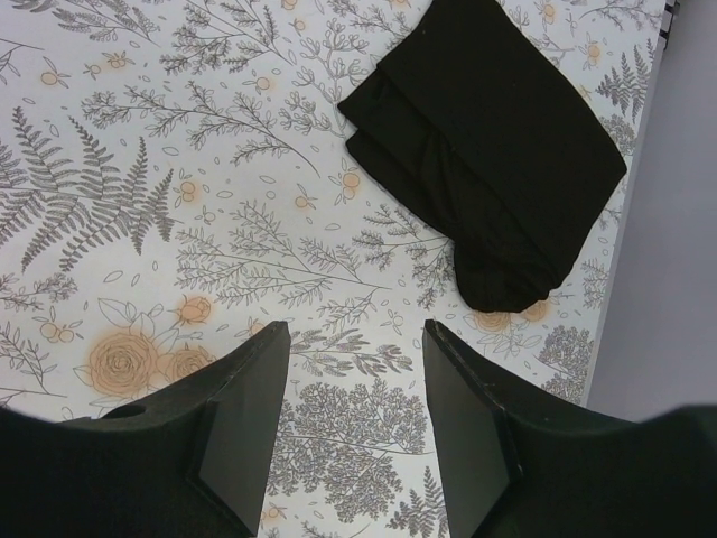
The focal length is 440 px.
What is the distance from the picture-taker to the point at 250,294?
31.0 cm

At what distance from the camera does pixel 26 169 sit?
10.71 inches

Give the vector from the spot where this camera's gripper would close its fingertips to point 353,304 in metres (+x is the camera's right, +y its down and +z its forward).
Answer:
(-0.003, 0.004, 0.182)

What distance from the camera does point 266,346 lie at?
0.114m

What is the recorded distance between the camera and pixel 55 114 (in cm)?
27.7

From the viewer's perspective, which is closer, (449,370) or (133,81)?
(449,370)

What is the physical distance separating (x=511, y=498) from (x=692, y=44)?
55.9 cm

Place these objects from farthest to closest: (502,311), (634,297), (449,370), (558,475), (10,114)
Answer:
1. (634,297)
2. (502,311)
3. (10,114)
4. (449,370)
5. (558,475)

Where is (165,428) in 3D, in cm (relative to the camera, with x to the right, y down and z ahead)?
(-2.6, 2.1, 5.8)

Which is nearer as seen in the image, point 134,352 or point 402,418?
point 134,352

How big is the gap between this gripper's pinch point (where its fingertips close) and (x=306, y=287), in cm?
17.6

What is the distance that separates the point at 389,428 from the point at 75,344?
225 mm

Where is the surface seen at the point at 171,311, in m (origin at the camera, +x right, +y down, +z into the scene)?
(-0.126, 0.025, 0.295)

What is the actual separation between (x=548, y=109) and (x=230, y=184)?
0.879ft

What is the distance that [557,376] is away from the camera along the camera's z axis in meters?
0.384

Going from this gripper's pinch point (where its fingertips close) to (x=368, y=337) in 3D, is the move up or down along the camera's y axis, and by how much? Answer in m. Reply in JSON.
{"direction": "down", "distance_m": 0.029}

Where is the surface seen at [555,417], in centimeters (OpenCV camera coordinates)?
(3.1, 2.3, 6.9)

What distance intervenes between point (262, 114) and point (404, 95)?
0.107m

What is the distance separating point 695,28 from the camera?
1.464 feet

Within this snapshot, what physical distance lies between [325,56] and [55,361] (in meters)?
0.280

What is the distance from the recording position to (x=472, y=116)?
345mm

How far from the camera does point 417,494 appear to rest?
343mm

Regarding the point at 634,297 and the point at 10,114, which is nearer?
the point at 10,114

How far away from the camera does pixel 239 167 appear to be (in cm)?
31.0

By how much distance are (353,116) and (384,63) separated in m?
0.047

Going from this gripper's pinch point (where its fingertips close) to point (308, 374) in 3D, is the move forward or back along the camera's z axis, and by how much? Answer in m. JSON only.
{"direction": "forward", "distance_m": 0.171}

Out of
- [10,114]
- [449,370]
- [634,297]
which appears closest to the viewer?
[449,370]
